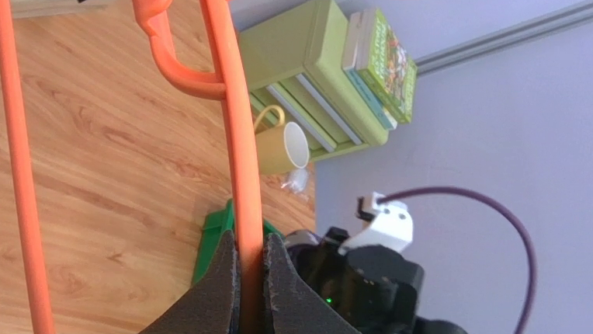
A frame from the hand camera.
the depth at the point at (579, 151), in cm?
90.3 centimetres.
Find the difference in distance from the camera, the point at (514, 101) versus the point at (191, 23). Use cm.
13.9 centimetres.
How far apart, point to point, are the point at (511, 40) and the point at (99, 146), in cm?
80.6 centimetres.
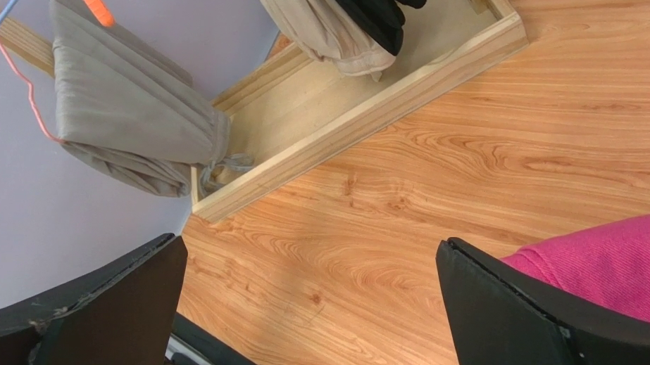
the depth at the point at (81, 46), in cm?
60.6 centimetres.
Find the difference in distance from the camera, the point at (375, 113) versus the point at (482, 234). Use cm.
12.3 centimetres.
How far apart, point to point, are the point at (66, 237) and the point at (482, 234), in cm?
66.6 centimetres.
